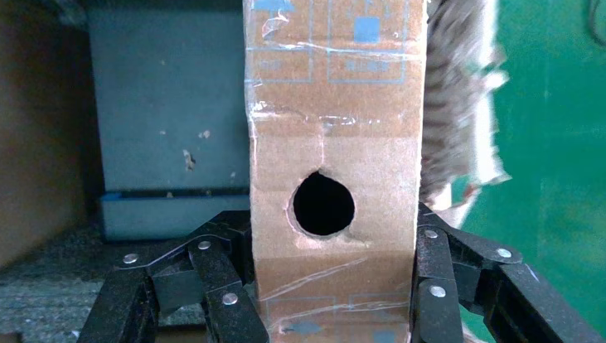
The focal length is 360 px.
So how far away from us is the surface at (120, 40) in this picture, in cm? Estimated at 28.6 cm.
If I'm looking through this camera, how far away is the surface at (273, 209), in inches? The depth is 4.2 in.
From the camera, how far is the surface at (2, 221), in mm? Close to 267 mm.
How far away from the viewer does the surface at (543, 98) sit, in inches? I'd estimate 13.0 in.
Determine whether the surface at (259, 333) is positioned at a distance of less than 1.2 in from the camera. No.
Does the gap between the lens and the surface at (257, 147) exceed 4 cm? Yes.
